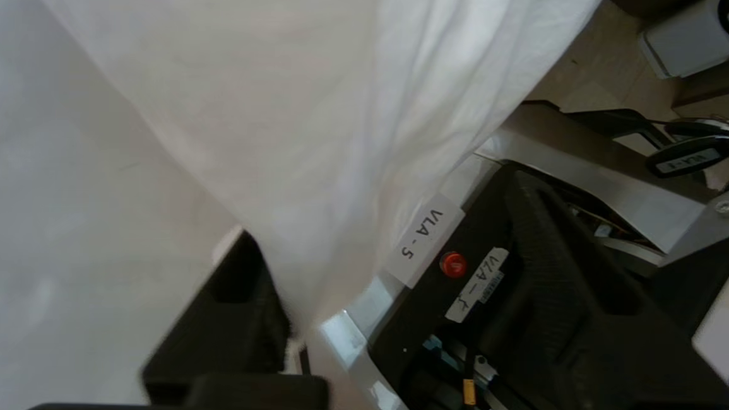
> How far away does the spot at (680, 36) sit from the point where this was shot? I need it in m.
0.881
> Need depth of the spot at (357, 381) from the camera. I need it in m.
0.454
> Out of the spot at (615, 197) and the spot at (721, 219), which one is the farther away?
spot at (615, 197)
